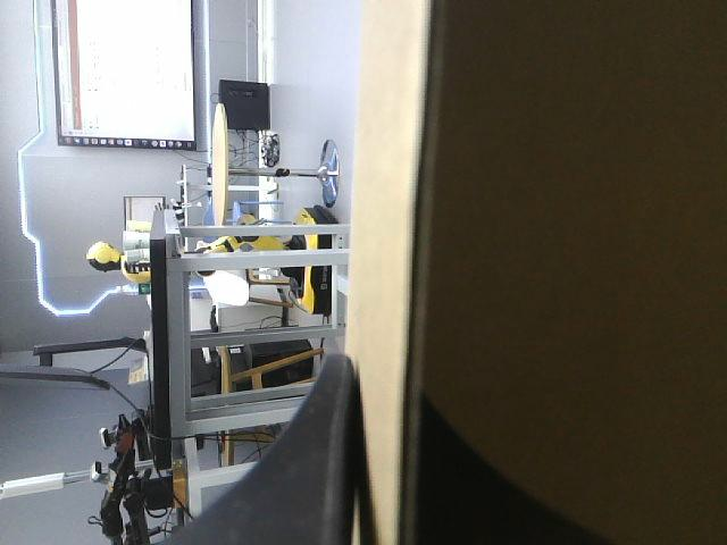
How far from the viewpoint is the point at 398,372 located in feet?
0.260

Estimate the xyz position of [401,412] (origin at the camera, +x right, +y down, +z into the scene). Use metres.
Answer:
(0.006, 0.024, 0.079)

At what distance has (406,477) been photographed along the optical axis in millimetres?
72

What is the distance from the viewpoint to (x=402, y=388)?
0.257 feet

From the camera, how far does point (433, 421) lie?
0.279 ft

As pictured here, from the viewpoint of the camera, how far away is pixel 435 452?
0.077m

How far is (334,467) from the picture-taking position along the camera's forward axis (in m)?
0.075

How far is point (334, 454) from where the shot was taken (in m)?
0.078

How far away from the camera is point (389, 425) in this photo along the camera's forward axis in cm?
8.2

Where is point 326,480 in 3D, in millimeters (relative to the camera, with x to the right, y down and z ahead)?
(-4, 30, 72)

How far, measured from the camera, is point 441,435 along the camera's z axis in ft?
0.265

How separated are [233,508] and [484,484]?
0.030m

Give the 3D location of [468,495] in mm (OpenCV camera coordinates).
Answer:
(13, 30, 67)

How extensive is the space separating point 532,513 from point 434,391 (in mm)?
22
